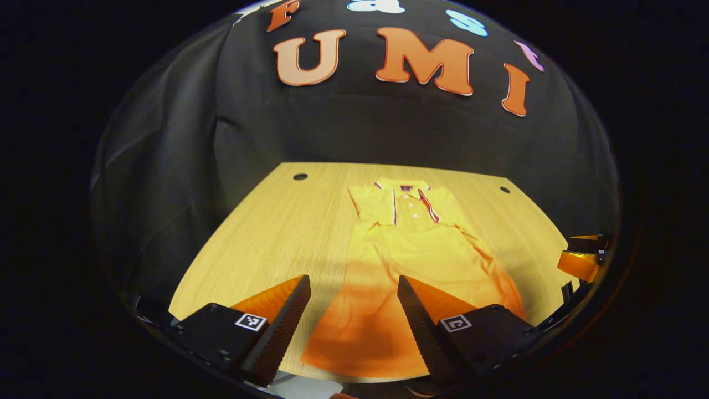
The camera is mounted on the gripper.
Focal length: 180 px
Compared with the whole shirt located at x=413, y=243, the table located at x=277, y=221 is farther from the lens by 6.9cm.
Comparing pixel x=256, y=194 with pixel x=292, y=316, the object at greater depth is pixel x=256, y=194.
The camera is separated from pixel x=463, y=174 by 70.3cm.
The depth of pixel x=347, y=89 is 52.7cm.
